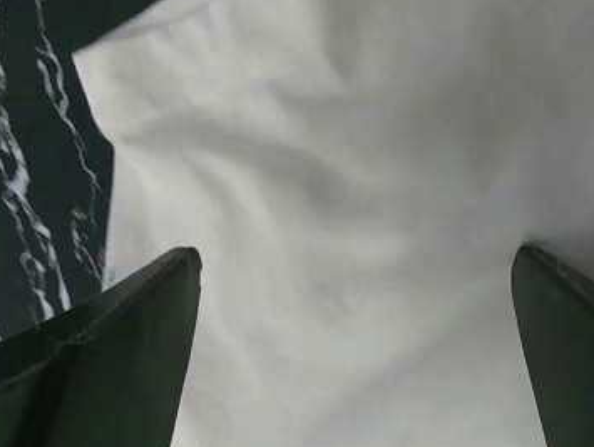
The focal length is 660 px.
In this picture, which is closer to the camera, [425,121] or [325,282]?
[425,121]

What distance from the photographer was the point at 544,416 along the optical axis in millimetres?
127

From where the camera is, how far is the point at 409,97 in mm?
154

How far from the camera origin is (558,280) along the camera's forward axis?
0.119 meters

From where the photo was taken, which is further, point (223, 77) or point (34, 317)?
point (34, 317)

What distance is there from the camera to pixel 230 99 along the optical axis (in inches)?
7.33

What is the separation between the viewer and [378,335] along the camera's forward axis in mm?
181

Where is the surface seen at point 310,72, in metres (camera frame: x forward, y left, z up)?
(0.168, -0.004, 0.039)

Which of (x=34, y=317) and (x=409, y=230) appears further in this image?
(x=34, y=317)

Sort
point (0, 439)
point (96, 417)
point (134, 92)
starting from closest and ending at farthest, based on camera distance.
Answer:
point (0, 439) < point (96, 417) < point (134, 92)

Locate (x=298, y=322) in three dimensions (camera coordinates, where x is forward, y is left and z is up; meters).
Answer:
(0.194, -0.001, -0.028)

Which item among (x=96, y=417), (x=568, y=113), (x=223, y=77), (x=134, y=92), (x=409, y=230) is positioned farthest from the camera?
(x=134, y=92)

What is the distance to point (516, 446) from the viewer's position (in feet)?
0.529

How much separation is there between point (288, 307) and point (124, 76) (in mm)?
90

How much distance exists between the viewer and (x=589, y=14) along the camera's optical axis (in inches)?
5.09

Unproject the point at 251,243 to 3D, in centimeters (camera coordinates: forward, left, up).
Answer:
(19.3, 1.3, -0.6)

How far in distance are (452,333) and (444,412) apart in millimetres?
23

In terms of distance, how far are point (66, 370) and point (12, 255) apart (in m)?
0.211

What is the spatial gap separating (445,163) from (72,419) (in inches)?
3.89

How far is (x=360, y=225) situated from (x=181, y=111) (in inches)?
2.66

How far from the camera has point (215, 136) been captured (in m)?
0.192

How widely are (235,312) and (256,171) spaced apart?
1.90 inches

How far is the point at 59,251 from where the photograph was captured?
260 mm
